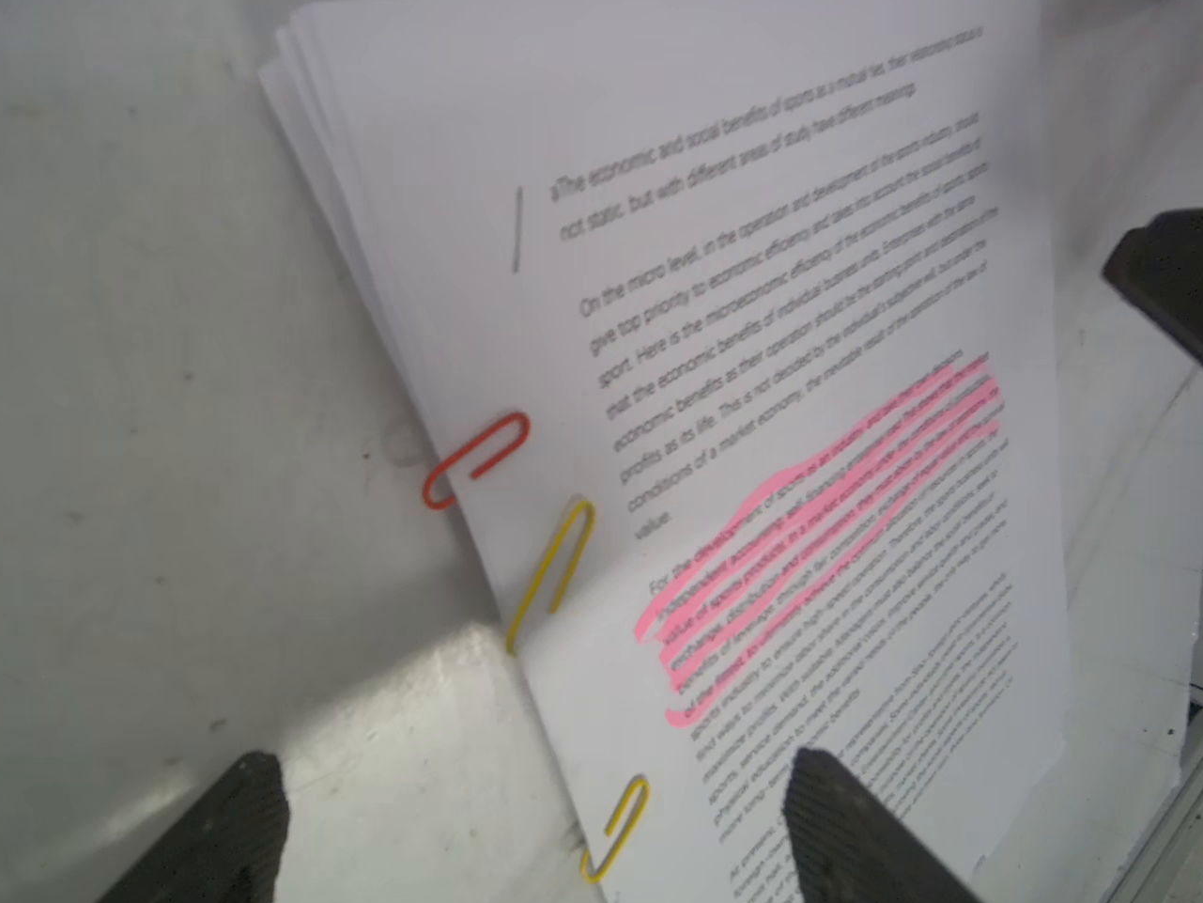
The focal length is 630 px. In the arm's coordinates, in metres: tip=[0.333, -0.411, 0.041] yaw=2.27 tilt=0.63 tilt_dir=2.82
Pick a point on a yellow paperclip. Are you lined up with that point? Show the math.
Yellow paperclip: pixel (553, 571)
Going straight down, the gripper lands at: (454, 707)
Error right in the image: about 0.020 m
Error up in the image: about 0.019 m
Image right, in the arm's axes = (cos(yaw), sin(yaw)) = (cos(2.27), sin(2.27)) = (-0.644, 0.765)
Image up, in the arm's axes = (-sin(yaw), cos(yaw)) = (-0.765, -0.644)
Move = error right * image right + error up * image up = 0.020 * (-0.644, 0.765) + 0.019 * (-0.765, -0.644) = (-0.027, 0.003) m
New position = tip + move = (0.333, -0.411) + (-0.027, 0.003) = (0.306, -0.408) m
Length of the move = sqrt((-0.027)^2 + 0.003^2) = 0.027 m
Lined up (within 0.02 m)? 0.027 >= 0.02, so no
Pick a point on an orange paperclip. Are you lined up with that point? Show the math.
Orange paperclip: pixel (476, 458)
Going straight down, the gripper lands at: (454, 707)
Error right in the image: about 0.004 m
Error up in the image: about 0.042 m
Image right, in the arm's axes = (cos(yaw), sin(yaw)) = (cos(2.27), sin(2.27)) = (-0.644, 0.765)
Image up, in the arm's axes = (-sin(yaw), cos(yaw)) = (-0.765, -0.644)
Move = error right * image right + error up * image up = 0.004 * (-0.644, 0.765) + 0.042 * (-0.765, -0.644) = (-0.035, -0.024) m
New position = tip + move = (0.333, -0.411) + (-0.035, -0.024) = (0.298, -0.435) m
Length of the move = sqrt((-0.035)^2 + (-0.024)^2) = 0.042 m
Lined up (within 0.02 m)? 0.042 >= 0.02, so no
